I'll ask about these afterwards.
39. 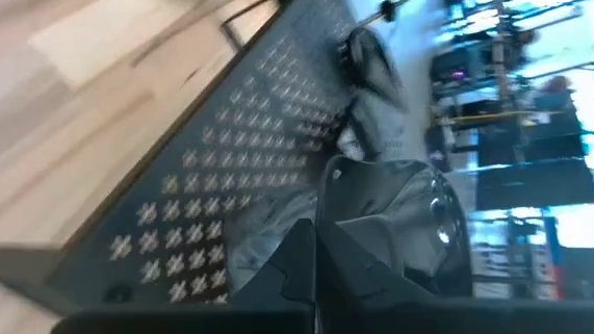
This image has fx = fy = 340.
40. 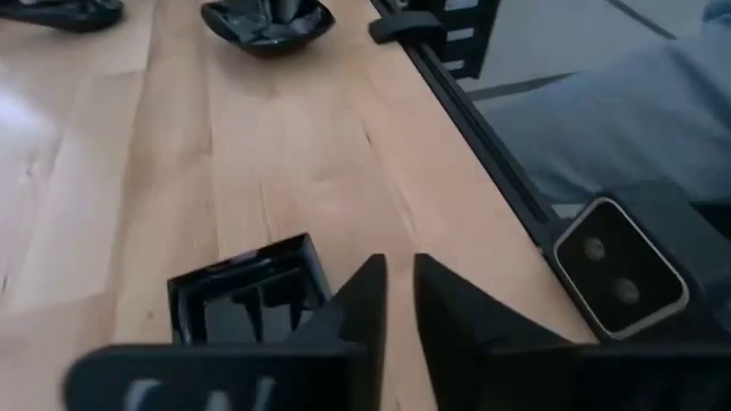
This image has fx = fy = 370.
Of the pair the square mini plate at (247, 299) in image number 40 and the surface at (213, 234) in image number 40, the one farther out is the surface at (213, 234) in image number 40.
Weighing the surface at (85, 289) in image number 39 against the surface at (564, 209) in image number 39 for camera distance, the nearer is the surface at (85, 289) in image number 39.
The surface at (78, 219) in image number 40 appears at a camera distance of 19.3 centimetres.
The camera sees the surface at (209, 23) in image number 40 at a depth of 28.2 centimetres.
